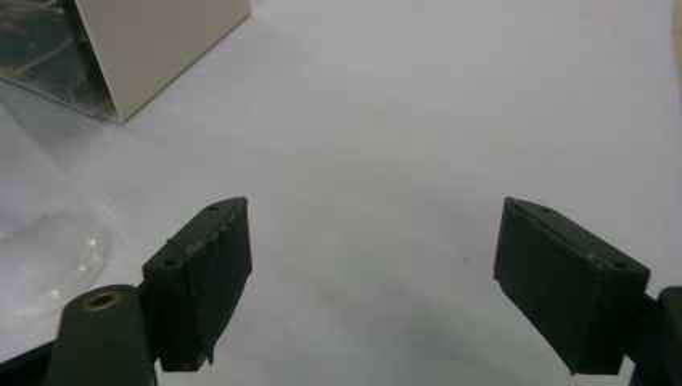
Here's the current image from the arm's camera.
**I'd like to know how much farther pixel (459, 134) is than pixel (282, 311) from where the camera is.**
~5.2 cm.

**Of pixel (505, 68) and pixel (254, 250), which one is farther from the camera?**
Pixel (505, 68).

**Estimate the camera's range to pixel (536, 299).**
~7.9 cm.

